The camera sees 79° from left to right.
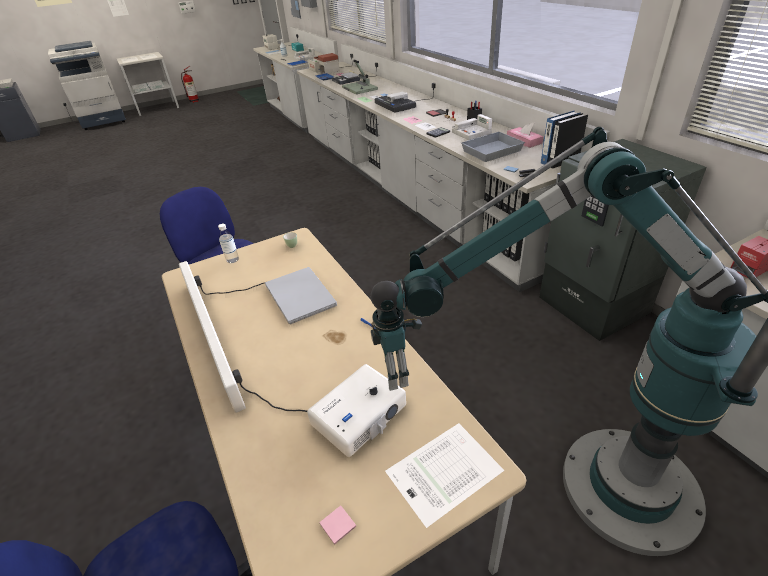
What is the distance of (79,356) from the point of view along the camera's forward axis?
297.0 centimetres

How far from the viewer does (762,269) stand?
189.7 cm

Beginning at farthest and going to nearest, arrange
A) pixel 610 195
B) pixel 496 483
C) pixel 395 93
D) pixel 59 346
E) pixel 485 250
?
pixel 395 93, pixel 59 346, pixel 496 483, pixel 485 250, pixel 610 195

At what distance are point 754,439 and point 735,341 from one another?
2.904ft

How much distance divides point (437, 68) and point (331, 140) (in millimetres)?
1554

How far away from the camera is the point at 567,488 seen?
205.3 cm

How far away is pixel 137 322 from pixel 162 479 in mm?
1327

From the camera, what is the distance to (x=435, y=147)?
132.69 inches

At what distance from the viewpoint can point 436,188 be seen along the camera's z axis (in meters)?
3.556

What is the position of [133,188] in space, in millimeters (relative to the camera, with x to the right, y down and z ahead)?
(-2673, -1062, 4958)

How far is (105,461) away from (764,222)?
3.441m

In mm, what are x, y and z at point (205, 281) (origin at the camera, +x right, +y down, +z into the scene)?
(-879, -32, 2287)

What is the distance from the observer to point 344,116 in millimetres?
4606

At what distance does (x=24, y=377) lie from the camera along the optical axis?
285.5 cm

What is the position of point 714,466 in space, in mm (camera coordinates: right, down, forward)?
(1511, 816, 2124)

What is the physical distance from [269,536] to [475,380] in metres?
1.560

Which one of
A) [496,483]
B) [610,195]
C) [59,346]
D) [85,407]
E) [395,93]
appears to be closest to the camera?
[610,195]

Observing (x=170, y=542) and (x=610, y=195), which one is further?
(x=170, y=542)

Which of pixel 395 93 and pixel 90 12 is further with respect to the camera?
pixel 90 12

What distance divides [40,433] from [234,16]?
705.4 cm

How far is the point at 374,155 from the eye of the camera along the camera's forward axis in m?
4.702

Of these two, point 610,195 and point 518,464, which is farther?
point 518,464

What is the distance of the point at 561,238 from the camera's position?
272.6cm
